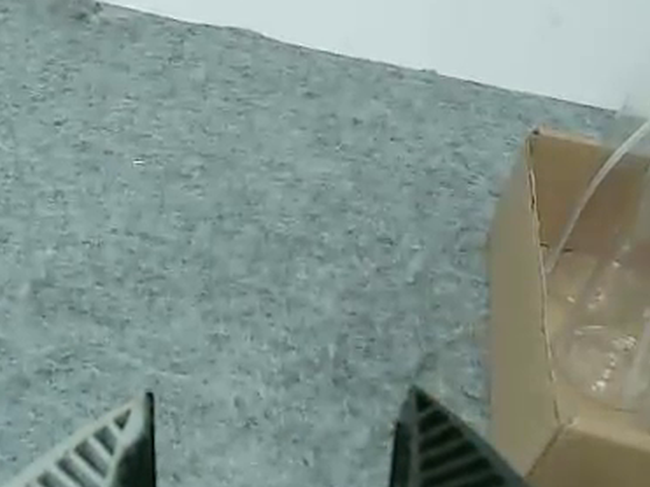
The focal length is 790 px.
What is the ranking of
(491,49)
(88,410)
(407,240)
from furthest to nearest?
(491,49)
(407,240)
(88,410)

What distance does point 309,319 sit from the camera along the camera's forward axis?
0.294m

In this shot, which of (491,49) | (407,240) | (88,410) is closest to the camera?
(88,410)

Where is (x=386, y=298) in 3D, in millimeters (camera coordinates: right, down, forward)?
(24, 22, 311)

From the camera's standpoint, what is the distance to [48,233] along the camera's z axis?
0.300 metres

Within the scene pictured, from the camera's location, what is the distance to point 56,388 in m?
0.250

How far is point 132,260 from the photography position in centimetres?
29.9

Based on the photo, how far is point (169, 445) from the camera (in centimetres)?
24.2

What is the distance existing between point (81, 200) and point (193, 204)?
0.046 meters

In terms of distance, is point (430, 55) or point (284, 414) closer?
point (284, 414)

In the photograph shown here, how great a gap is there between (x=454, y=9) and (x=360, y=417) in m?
0.275

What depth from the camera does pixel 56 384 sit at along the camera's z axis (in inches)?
9.88

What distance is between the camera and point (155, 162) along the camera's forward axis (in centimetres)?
34.5

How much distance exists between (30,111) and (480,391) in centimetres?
23.2

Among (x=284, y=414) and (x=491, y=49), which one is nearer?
(x=284, y=414)

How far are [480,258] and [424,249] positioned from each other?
24 millimetres

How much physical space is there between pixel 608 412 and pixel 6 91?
290 mm

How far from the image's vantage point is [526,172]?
31.1 cm

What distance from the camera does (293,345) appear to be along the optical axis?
283 mm

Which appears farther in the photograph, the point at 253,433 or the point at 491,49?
the point at 491,49

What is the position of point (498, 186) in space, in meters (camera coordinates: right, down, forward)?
(0.079, -0.026, 0.377)

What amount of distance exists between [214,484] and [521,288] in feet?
0.416

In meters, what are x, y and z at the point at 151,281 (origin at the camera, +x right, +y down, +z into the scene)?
(-0.065, 0.014, 0.294)
